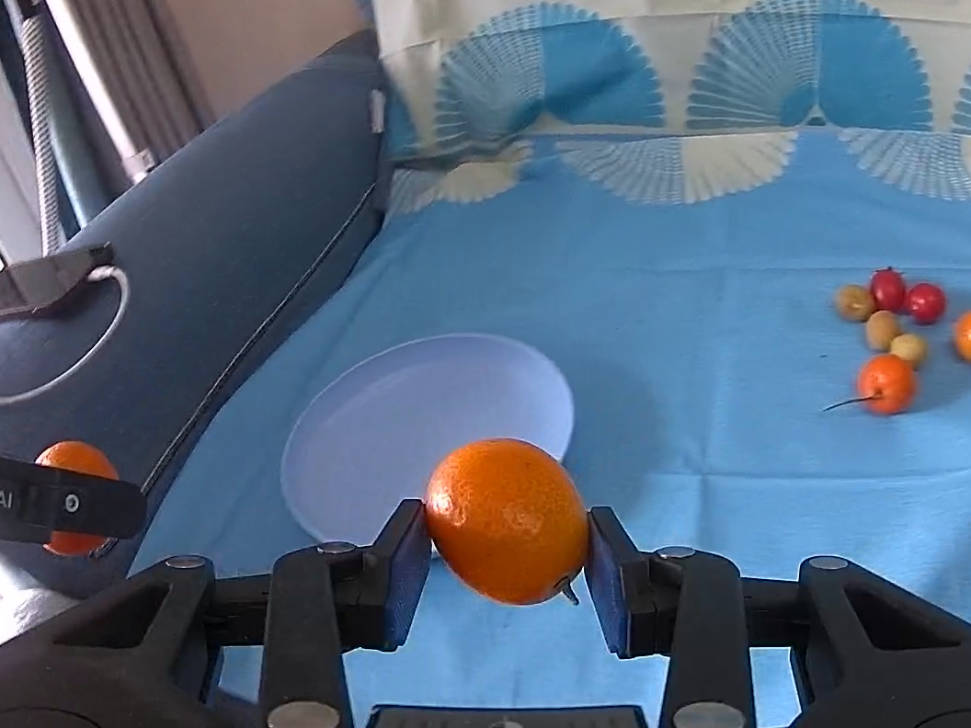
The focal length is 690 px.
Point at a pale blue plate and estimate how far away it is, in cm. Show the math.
Position in the image: (370, 441)
Edge pixels: (282, 488), (557, 367)
Apparent size = √((557 - 282)² + (488 - 367)²) = 300 px
Physical size ≈ 20.3 cm
Distance = focal length · physical size / apparent size = 690 · 20.3 / 300 = 46.7 cm
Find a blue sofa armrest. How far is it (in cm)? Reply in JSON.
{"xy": [237, 238], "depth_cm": 56.3}
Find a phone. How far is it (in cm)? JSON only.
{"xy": [28, 288], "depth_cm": 44.3}
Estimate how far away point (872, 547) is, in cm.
32.9
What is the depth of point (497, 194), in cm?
73.3
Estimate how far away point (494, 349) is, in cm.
50.6
